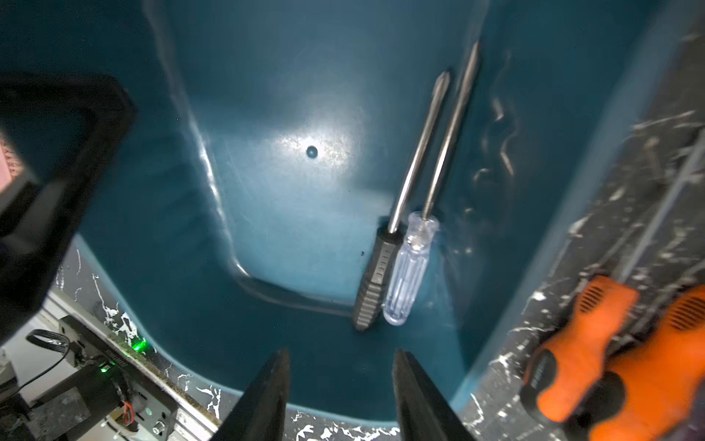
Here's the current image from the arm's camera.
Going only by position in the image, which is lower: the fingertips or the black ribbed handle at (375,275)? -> The fingertips
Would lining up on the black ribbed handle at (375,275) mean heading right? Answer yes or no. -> Yes
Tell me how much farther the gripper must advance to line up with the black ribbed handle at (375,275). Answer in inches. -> About 2.3 inches
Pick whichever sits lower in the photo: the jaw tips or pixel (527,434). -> Pixel (527,434)
